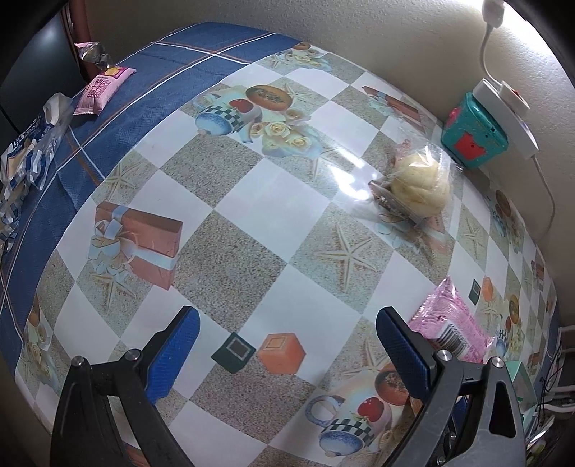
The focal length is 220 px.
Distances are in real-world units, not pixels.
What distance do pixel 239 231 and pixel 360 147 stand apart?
143 millimetres

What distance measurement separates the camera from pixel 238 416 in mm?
118

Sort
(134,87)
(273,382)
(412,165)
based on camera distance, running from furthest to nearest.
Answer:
(134,87)
(412,165)
(273,382)

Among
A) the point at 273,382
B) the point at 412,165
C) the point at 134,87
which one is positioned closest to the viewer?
the point at 273,382

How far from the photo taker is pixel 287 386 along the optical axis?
0.129m

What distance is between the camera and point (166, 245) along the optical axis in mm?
143

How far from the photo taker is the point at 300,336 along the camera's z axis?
0.141m

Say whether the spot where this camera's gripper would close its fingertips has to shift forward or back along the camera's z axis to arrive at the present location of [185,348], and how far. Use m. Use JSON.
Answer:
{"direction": "back", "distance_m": 0.039}

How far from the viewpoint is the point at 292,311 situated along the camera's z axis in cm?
14.5

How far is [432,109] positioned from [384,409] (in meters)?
0.404

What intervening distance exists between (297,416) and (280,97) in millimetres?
293

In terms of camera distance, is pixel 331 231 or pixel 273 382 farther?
pixel 331 231

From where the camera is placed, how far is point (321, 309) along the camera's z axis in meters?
0.148

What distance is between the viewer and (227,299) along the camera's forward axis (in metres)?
0.141

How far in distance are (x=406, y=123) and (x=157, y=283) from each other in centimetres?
32.5

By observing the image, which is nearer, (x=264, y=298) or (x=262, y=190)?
(x=264, y=298)

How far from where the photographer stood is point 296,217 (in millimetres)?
163

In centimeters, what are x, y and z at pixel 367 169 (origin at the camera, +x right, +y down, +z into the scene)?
(7.5, -7.2, 18.8)

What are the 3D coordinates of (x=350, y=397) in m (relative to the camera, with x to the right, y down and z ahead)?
(0.048, 0.112, 0.132)

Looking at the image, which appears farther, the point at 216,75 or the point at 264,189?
the point at 216,75

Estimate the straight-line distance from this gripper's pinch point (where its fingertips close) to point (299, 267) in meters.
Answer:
0.032

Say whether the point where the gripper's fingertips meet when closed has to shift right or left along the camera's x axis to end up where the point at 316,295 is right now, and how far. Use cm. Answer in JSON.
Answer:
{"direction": "right", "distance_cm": 2.1}

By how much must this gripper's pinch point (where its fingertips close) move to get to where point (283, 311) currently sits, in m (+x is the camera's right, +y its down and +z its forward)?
(-0.002, 0.009, 0.013)

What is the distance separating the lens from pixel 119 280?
0.424 ft

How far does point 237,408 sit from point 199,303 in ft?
0.262

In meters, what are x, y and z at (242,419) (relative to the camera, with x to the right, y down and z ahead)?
(-0.031, 0.120, 0.118)

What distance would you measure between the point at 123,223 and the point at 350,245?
18.1cm
